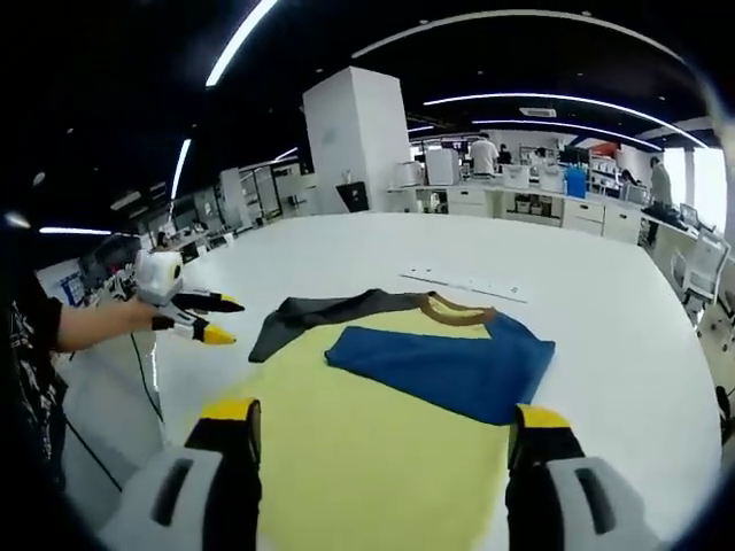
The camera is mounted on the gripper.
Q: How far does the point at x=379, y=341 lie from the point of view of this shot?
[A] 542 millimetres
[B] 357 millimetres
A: B
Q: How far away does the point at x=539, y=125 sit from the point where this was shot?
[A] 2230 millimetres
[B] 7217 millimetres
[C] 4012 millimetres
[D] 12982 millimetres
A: C
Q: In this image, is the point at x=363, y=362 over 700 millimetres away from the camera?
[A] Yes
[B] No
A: B
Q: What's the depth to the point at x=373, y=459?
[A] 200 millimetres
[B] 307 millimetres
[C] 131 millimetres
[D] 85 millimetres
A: A
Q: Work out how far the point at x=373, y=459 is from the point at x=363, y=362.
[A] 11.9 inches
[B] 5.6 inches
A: B
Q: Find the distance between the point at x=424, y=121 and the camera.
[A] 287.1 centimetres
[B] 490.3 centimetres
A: B
